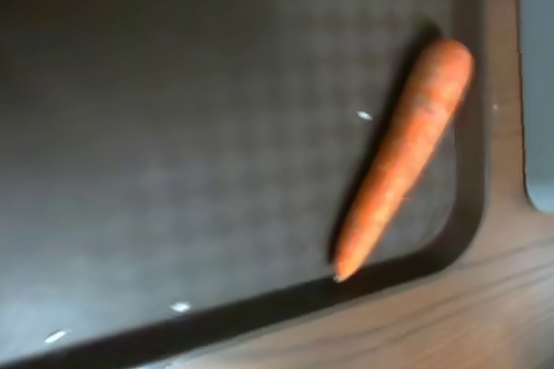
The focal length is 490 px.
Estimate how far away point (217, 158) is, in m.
0.218
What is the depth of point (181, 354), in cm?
21.8
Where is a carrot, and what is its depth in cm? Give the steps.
Location: (438, 79)
Edge pixels: (338, 281), (457, 42)
Size in pixels = √((457 - 338)² + (281 - 42)²) = 267 px
True size ≈ 13.2 cm
Distance = focal length · true size / size in pixels = 490 · 13.2 / 267 = 24.2 cm
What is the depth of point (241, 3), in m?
0.213
